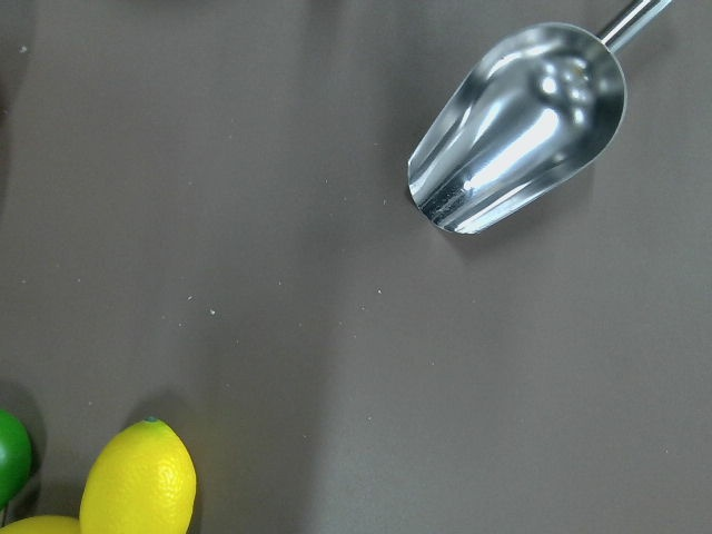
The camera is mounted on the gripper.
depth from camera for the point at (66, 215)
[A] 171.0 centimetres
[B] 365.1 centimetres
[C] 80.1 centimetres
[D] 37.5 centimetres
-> D
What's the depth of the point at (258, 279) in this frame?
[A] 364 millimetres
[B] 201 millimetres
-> A
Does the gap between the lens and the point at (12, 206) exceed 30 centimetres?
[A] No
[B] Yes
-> B
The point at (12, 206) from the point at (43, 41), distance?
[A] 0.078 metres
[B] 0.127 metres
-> B
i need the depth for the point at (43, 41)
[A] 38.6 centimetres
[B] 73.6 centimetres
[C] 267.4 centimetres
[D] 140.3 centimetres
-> A
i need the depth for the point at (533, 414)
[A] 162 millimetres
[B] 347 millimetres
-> B
